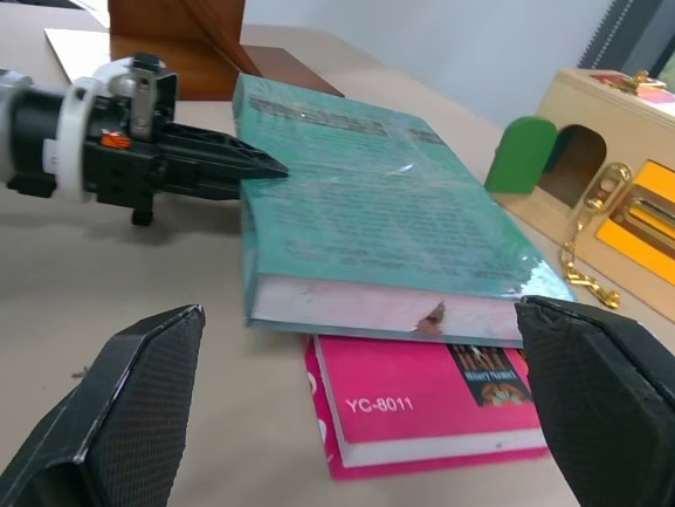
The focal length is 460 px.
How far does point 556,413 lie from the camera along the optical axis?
85mm

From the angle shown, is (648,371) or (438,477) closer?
(648,371)

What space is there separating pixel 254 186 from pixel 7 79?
133mm

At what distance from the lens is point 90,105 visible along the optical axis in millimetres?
223

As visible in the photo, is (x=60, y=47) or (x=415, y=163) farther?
(x=60, y=47)

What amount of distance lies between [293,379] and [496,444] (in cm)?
9.8

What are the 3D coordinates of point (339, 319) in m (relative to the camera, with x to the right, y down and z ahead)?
(0.001, 0.030, 0.211)

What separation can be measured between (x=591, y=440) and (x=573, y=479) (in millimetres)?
11

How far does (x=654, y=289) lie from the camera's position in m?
0.343

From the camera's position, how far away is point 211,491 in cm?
17.1

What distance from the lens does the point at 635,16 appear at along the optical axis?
0.805 m

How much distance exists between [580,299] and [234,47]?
15.75 inches

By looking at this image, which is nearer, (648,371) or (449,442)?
(648,371)

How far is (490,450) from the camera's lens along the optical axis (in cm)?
21.4

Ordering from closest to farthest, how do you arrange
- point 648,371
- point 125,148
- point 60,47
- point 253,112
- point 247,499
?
1. point 648,371
2. point 247,499
3. point 125,148
4. point 253,112
5. point 60,47

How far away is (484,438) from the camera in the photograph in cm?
20.9

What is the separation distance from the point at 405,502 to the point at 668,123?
301 mm

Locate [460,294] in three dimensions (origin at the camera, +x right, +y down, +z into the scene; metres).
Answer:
(0.057, 0.019, 0.217)

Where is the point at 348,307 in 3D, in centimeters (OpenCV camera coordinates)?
(0.5, 2.4, 20.8)

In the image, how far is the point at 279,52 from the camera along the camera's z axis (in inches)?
24.01

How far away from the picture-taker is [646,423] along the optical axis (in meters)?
0.063

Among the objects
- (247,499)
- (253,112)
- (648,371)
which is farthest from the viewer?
(253,112)

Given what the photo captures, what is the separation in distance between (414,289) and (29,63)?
422 millimetres
